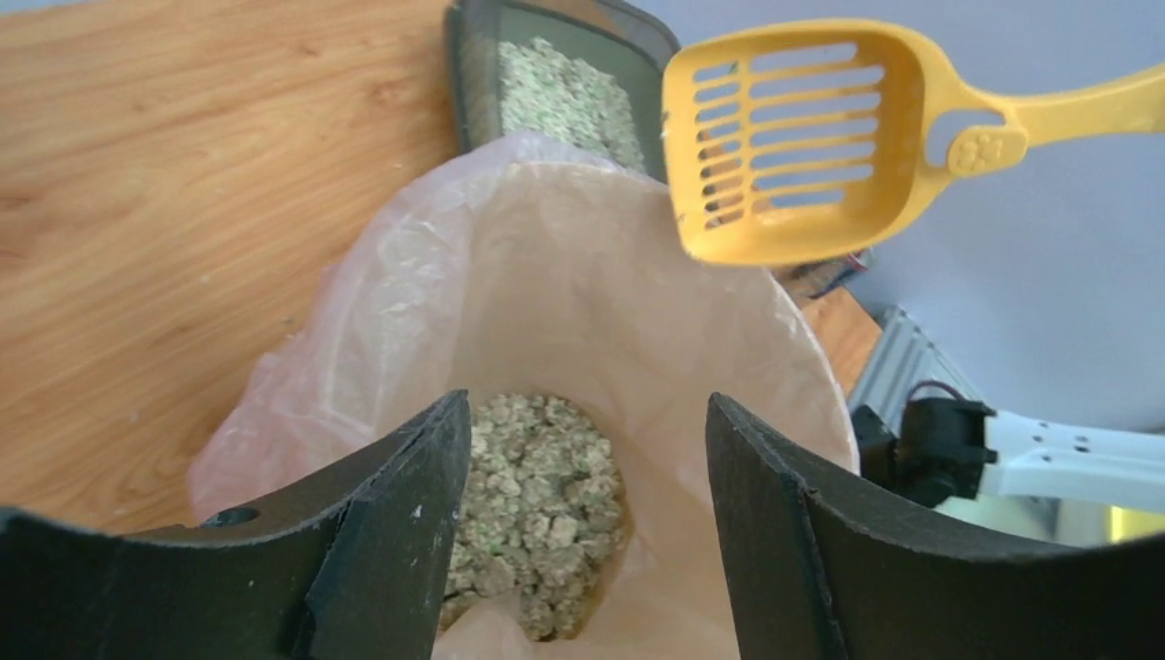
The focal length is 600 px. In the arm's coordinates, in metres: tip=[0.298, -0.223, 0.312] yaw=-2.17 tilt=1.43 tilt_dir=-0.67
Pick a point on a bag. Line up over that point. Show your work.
Bag: pixel (515, 285)
Spot straight below the gripper: (384, 567)
Offset right in the picture ≈ 0.023 m
Offset up in the picture ≈ 0.132 m
Picture right, in the arm's axes = (cos(yaw), sin(yaw)) = (cos(-2.17), sin(-2.17)) = (-0.564, -0.826)
Picture up, in the arm's axes = (-sin(yaw), cos(yaw)) = (0.826, -0.564)
Move = offset right × picture right + offset up × picture up = 0.023 × (-0.564, -0.826) + 0.132 × (0.826, -0.564) = (0.096, -0.093) m
Target = tip + move = (0.298, -0.223) + (0.096, -0.093) = (0.394, -0.316) m
Distance to move = √(0.096² + (-0.093)²) = 0.134 m
Already lined up (within 0.02 m)? 0.134 ≥ 0.02, so no
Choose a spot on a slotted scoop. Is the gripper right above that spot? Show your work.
Slotted scoop: pixel (765, 212)
Spot straight below the gripper: (384, 567)
Offset right in the picture ≈ 0.106 m
Offset up in the picture ≈ 0.130 m
Picture right, in the arm's axes = (cos(yaw), sin(yaw)) = (cos(-2.17), sin(-2.17)) = (-0.564, -0.826)
Picture up, in the arm's axes = (-sin(yaw), cos(yaw)) = (0.826, -0.564)
Move = offset right × picture right + offset up × picture up = 0.106 × (-0.564, -0.826) + 0.130 × (0.826, -0.564) = (0.048, -0.161) m
Target = tip + move = (0.298, -0.223) + (0.048, -0.161) = (0.346, -0.384) m
Distance to move = √(0.048² + (-0.161)²) = 0.168 m
Lined up (within 0.02 m)? 0.168 ≥ 0.02, so no
